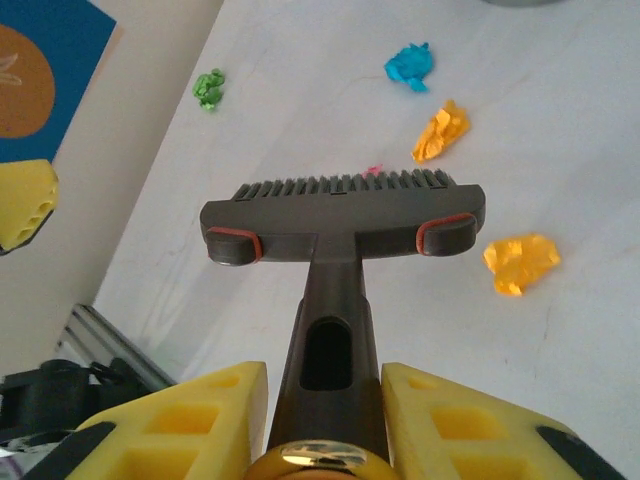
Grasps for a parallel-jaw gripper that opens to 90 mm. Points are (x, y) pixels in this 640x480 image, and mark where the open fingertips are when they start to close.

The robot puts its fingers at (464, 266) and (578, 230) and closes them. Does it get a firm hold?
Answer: Yes

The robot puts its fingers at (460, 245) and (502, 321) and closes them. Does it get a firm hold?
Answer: No

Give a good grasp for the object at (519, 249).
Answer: [[503, 225], [543, 307]]

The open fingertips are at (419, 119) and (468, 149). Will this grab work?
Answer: Yes

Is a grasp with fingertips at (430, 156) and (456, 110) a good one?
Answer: No

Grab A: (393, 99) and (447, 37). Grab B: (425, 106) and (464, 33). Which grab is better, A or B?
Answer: A

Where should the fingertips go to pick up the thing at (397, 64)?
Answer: [[385, 90], [444, 45]]

